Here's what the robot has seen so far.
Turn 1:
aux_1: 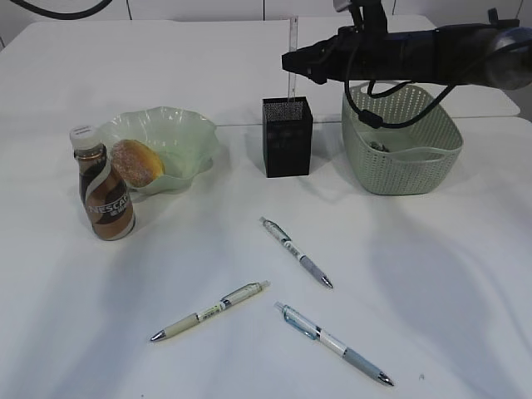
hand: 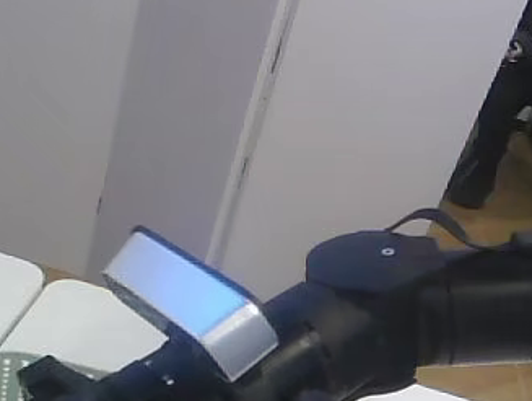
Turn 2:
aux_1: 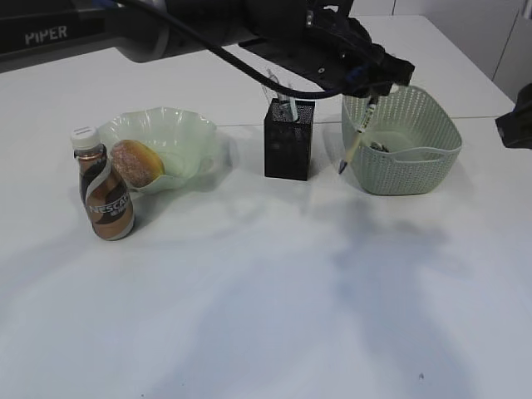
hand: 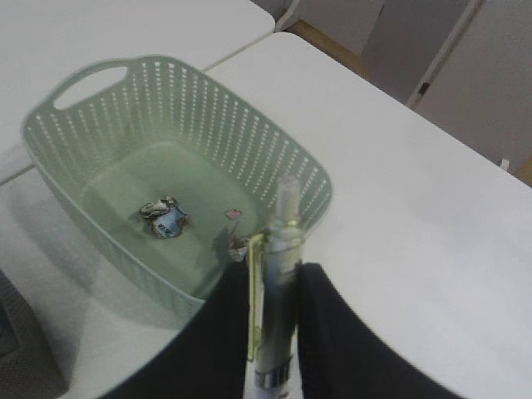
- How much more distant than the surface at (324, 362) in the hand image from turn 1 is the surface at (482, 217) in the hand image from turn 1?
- 2.98 meters.
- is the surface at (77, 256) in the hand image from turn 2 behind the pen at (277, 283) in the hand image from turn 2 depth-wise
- Yep.
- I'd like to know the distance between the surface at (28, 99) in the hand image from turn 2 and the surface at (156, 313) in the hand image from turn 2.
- Roughly 0.26 meters.
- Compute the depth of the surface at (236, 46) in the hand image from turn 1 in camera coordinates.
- 1.50 meters or so.
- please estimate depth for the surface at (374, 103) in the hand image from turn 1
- Approximately 1.51 meters.
